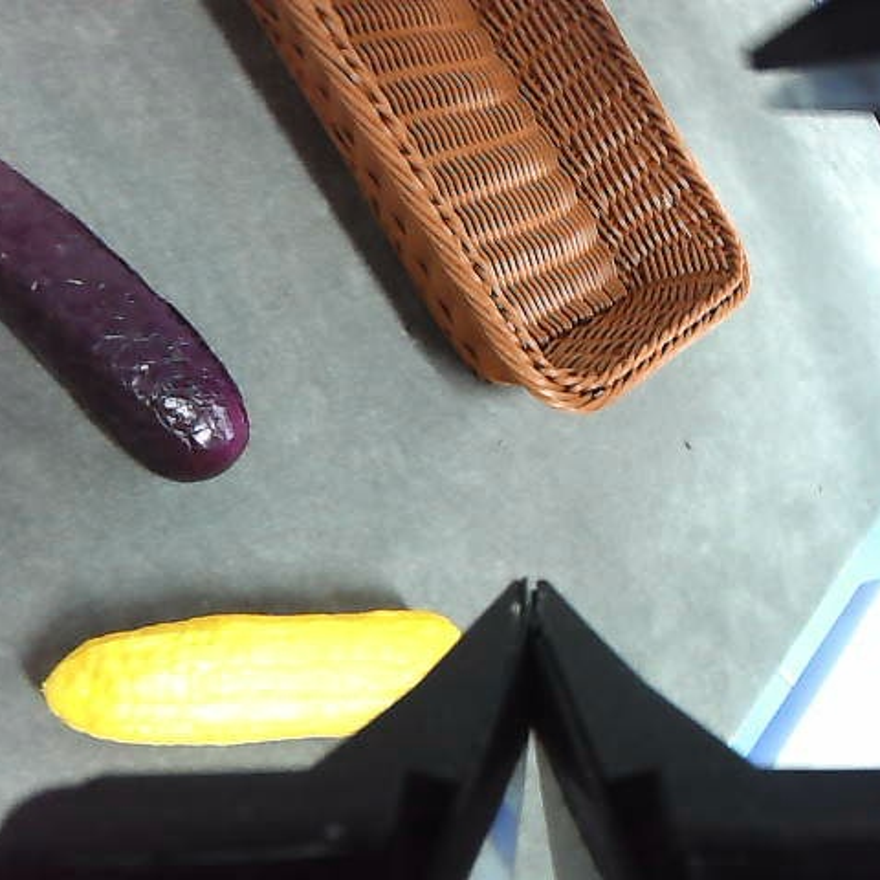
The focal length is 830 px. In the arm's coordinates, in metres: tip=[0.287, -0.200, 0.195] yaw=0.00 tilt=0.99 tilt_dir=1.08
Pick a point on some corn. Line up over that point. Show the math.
Corn: pixel (250, 677)
Going straight down, the gripper lands at: (230, 727)
Error right in the picture ≈ 0.002 m
Error up in the picture ≈ 0.014 m
Picture right, in the arm's axes = (cos(yaw), sin(yaw)) = (cos(0.00), sin(0.00)) = (1.000, 0.000)
Picture up, in the arm's axes = (-sin(yaw), cos(yaw)) = (0.000, 1.000)
Move = error right × picture right + error up × picture up = 0.002 × (1.000, 0.000) + 0.014 × (0.000, 1.000) = (0.002, 0.014) m
New position = tip + move = (0.287, -0.200) + (0.002, 0.014) = (0.289, -0.186) m
Length of the move = √(0.002² + 0.014²) = 0.014 m
Lined up already (within 0.02 m)? 0.014 < 0.02, so yes
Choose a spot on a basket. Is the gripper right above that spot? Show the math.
Basket: pixel (499, 175)
Going straight down, the gripper lands at: (230, 727)
Error right in the picture ≈ 0.099 m
Error up in the picture ≈ 0.281 m
Picture right, in the arm's axes = (cos(yaw), sin(yaw)) = (cos(0.00), sin(0.00)) = (1.000, 0.000)
Picture up, in the arm's axes = (-sin(yaw), cos(yaw)) = (0.000, 1.000)
Move = error right × picture right + error up × picture up = 0.099 × (1.000, 0.000) + 0.281 × (0.000, 1.000) = (0.099, 0.281) m
New position = tip + move = (0.287, -0.200) + (0.099, 0.281) = (0.386, 0.081) m
Length of the move = √(0.099² + 0.281²) = 0.298 m
Lined up (within 0.02 m)? 0.298 ≥ 0.02, so no
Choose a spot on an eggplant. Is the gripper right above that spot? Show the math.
Eggplant: pixel (85, 303)
Going straight down, the gripper lands at: (230, 727)
Error right in the picture ≈ -0.065 m
Error up in the picture ≈ 0.118 m
Picture right, in the arm's axes = (cos(yaw), sin(yaw)) = (cos(0.00), sin(0.00)) = (1.000, 0.000)
Picture up, in the arm's axes = (-sin(yaw), cos(yaw)) = (0.000, 1.000)
Move = error right × picture right + error up × picture up = -0.065 × (1.000, 0.000) + 0.118 × (0.000, 1.000) = (-0.065, 0.118) m
New position = tip + move = (0.287, -0.200) + (-0.065, 0.118) = (0.222, -0.082) m
Length of the move = √((-0.065)² + 0.118²) = 0.135 m
Lined up (within 0.02 m)? 0.135 ≥ 0.02, so no
